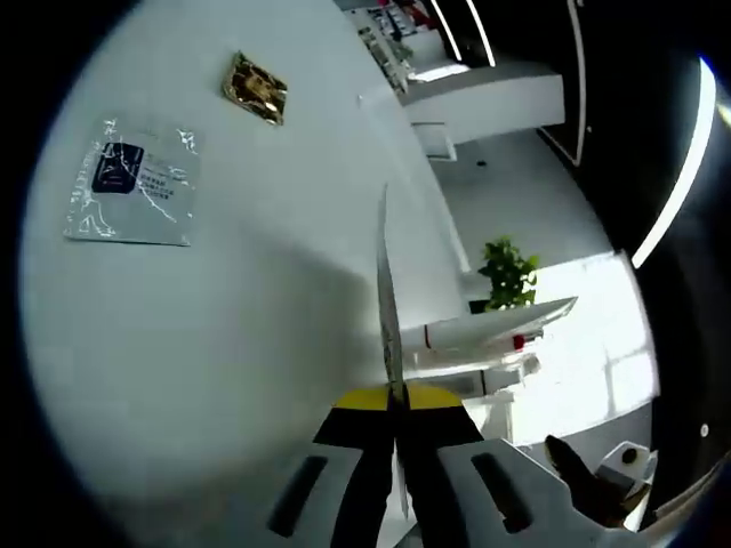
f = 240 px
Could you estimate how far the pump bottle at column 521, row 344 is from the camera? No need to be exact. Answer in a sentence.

The pump bottle at column 521, row 344 has a depth from the camera of 23 cm.

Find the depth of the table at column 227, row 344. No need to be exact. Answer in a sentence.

The range from the camera to the table at column 227, row 344 is 8 cm.

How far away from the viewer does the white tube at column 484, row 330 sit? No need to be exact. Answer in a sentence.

The image puts the white tube at column 484, row 330 at a depth of 21 cm.

